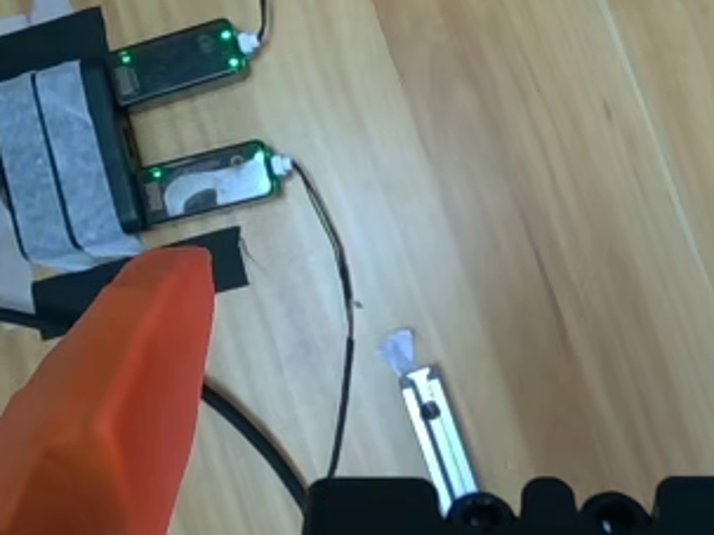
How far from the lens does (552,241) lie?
37.0 cm

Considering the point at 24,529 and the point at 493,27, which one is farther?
the point at 493,27

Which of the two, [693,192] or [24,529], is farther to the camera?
[693,192]

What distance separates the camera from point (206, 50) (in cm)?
37.6

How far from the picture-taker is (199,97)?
0.389 meters

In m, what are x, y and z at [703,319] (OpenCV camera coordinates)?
(0.140, 0.021, 0.362)

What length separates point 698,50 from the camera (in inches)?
14.36

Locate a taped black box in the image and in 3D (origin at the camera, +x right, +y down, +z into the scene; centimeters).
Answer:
(67, 149), at (-11.4, -4.7, 37.4)

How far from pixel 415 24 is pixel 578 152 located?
0.085 metres

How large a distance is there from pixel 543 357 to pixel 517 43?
0.129m

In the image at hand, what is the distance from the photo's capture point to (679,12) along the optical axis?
1.201ft

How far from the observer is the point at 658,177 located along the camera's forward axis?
1.200 ft

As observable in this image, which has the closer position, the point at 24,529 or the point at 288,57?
the point at 24,529

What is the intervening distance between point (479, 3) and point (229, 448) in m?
0.209

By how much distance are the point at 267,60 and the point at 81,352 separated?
0.943 ft

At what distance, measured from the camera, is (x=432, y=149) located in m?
0.377

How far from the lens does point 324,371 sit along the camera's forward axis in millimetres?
380

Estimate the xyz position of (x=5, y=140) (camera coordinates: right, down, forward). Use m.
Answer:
(-0.139, -0.051, 0.378)
